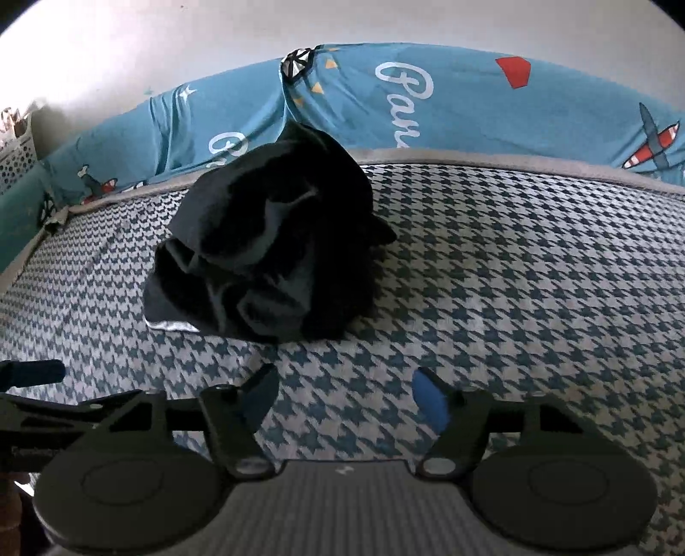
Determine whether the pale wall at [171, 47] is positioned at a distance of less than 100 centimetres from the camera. yes
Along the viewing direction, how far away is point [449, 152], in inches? 16.2 inches
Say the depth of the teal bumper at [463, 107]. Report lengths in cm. 38.1 centimetres
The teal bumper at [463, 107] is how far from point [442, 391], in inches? 17.2 inches
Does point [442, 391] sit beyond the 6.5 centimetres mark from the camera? yes
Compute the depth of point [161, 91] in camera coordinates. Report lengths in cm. 48.2 centimetres
